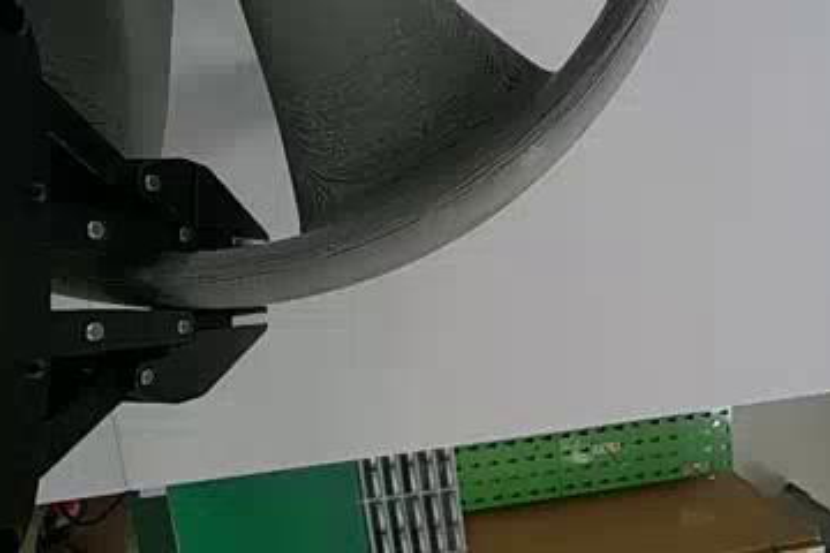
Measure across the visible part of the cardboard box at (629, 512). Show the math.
True size ≈ 72.6 cm
Endpoints: (483, 512), (782, 512)
Size in pixels = 782 − 483 = 299 px
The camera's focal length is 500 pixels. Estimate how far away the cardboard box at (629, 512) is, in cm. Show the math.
Depth = focal length × true size / size in pixels = 500 × 72.6 / 299 = 121.4 cm
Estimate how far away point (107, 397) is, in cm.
10.2
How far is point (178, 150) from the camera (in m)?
0.346
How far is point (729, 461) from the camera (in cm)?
137.0
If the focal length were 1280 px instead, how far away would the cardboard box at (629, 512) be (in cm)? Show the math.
Depth = focal length × true size / size in pixels = 1280 × 72.6 / 299 = 310.8 cm
